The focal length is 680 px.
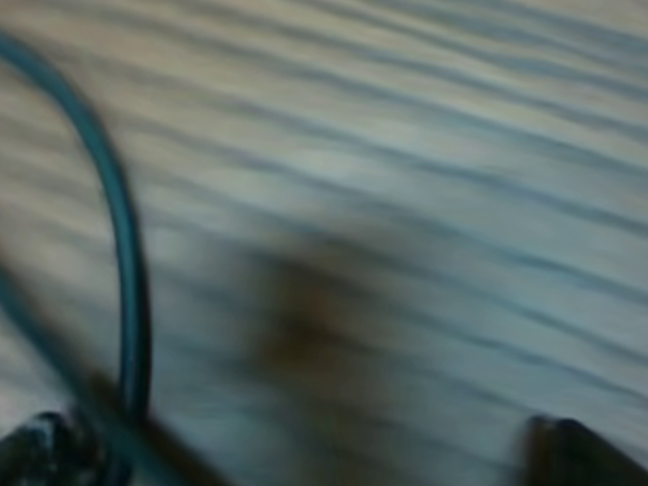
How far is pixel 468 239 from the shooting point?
0.351 feet

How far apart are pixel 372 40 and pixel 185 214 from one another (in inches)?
1.68

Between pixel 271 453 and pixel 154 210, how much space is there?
4.2 centimetres

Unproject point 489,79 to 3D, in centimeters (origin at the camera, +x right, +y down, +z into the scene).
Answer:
(2.8, -2.7, 11.1)

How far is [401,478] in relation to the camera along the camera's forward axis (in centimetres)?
10.1

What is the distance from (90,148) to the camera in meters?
0.109

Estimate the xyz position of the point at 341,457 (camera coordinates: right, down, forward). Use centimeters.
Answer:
(0.3, 3.2, 10.2)

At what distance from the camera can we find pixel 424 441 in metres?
0.102

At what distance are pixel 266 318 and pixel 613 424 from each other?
0.179 ft

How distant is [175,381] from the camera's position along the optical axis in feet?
0.339

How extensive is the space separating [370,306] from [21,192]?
0.059 m

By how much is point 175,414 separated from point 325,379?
2.3cm

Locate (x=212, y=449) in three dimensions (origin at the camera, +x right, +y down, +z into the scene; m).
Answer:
(-0.016, 0.031, 0.102)

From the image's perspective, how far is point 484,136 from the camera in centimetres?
11.0

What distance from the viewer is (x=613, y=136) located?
110 mm

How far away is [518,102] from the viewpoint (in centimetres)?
11.1

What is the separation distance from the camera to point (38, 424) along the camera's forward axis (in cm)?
8.9

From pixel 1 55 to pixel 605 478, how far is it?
0.110 metres
